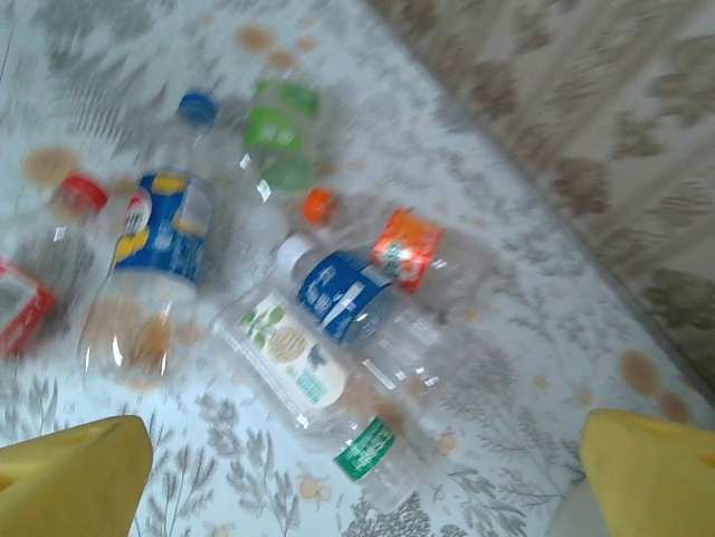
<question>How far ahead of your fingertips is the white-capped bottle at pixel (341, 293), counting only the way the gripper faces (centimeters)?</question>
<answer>18.8</answer>
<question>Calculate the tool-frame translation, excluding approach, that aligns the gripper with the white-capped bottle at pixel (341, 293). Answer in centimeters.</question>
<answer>left: 1.3, then down: 6.7</answer>
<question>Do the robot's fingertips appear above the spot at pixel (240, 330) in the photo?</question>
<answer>no</answer>
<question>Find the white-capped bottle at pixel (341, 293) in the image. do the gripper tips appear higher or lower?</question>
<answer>lower</answer>
